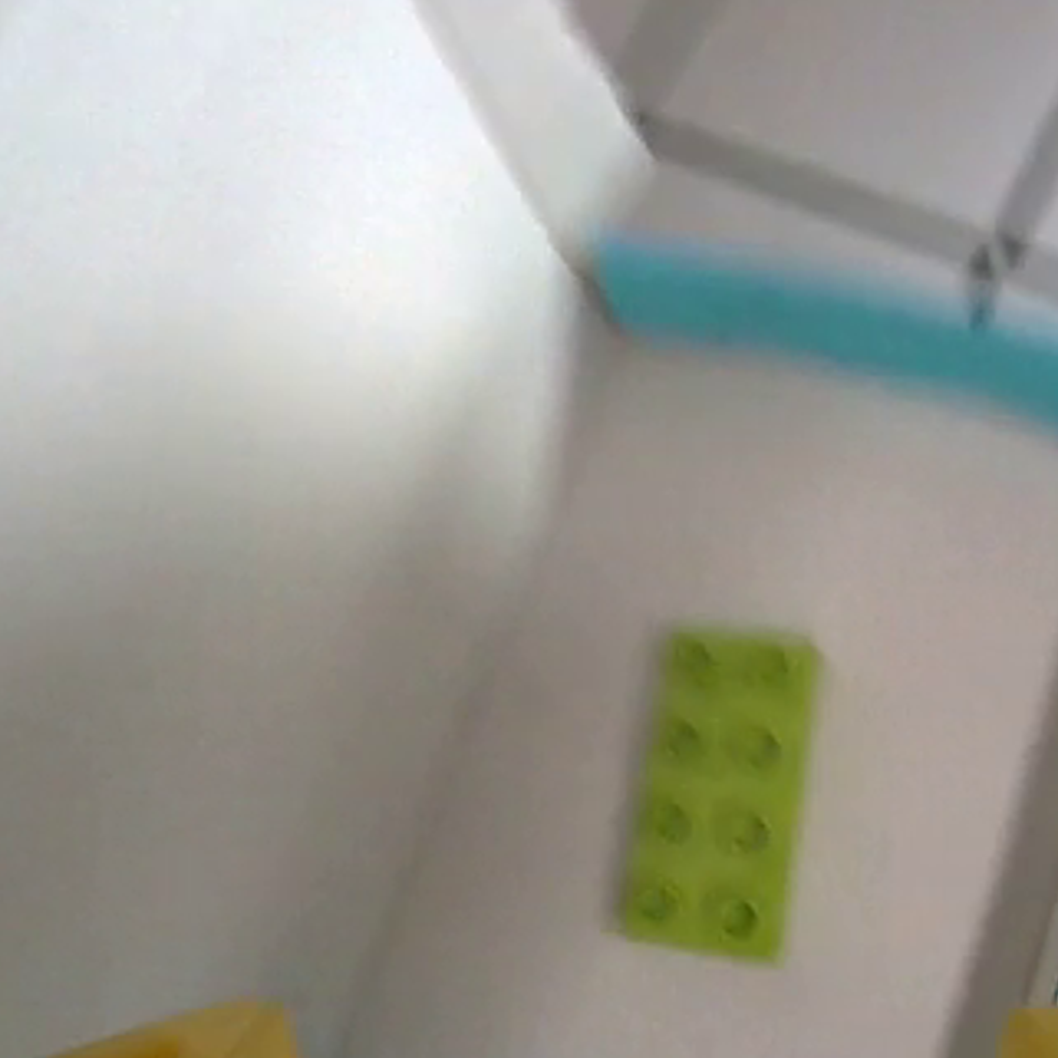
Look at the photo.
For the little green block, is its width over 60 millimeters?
No
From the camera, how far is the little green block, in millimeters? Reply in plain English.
The distance between the lens and the little green block is 263 millimeters.
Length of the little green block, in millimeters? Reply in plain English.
Taking its longest dimension, the little green block measures about 65 millimeters.
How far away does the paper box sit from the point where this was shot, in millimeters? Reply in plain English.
The camera is separated from the paper box by 261 millimeters.
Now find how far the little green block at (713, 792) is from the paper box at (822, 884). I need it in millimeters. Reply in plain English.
The straight-line distance between the paper box and the little green block is 28 millimeters.
